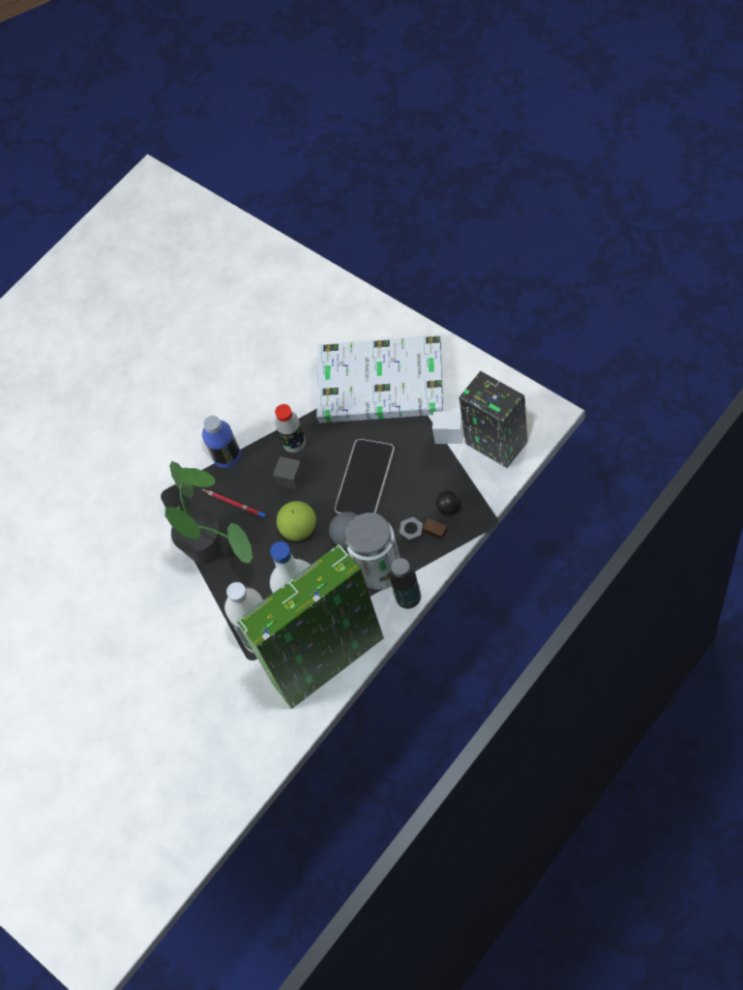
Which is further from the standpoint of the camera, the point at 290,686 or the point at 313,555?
the point at 313,555

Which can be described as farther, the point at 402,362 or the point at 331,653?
the point at 402,362

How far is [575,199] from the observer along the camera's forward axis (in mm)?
3564

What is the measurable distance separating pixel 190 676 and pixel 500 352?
1.356m

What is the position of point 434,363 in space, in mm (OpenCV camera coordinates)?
(118, -247, 2577)

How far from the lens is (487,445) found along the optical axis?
2455 millimetres

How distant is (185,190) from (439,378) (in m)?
0.736

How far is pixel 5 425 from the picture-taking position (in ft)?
8.745

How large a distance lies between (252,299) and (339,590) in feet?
2.746

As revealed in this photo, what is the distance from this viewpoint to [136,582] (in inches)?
97.37

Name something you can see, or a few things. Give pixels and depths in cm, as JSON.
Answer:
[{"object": "bottle", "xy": [221, 442], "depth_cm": 248.3}, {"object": "box", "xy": [493, 419], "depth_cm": 234.9}]

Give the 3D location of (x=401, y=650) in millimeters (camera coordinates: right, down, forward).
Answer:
(68, 344, 3057)

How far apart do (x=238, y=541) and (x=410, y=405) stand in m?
0.443

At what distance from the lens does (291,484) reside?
8.216 feet

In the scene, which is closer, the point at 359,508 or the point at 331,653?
the point at 331,653

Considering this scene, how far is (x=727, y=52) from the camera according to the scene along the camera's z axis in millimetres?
3723

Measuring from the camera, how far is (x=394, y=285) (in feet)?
11.525

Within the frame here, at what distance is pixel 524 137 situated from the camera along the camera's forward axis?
367.9 cm
